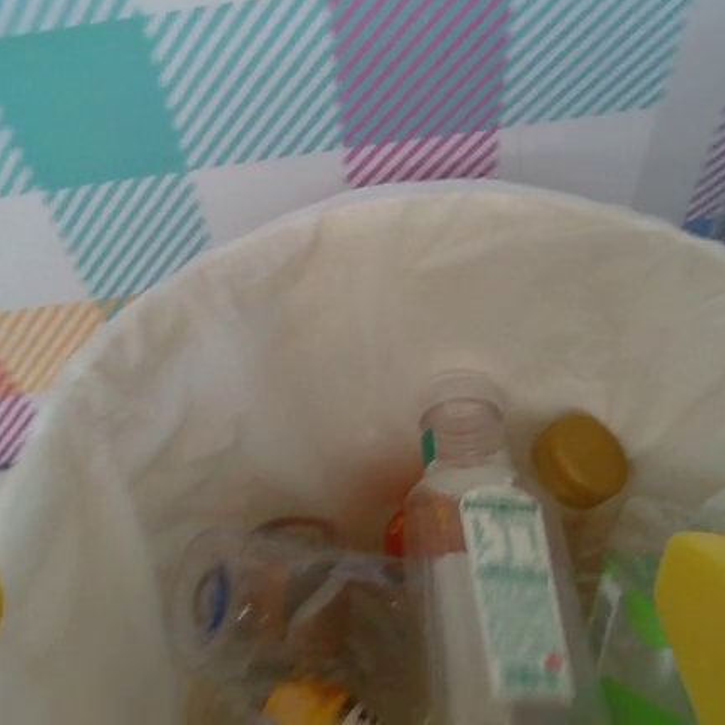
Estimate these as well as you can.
Question: Seen through the front of a slide of this image, which side holds the bin near <122, 371>, left or right?
(A) left
(B) right
Answer: (A)

Question: Pulling the bin near <122, 371> to centre it in the picture: is the trailing edge its left or right side?
(A) left
(B) right
Answer: (A)

Question: Which of the gold-capped bottle near <579, 459> or the white-and-green label near <499, 590> would a wiper moving upward from the image's bottom border reach sooner?
(A) the white-and-green label
(B) the gold-capped bottle
Answer: (A)

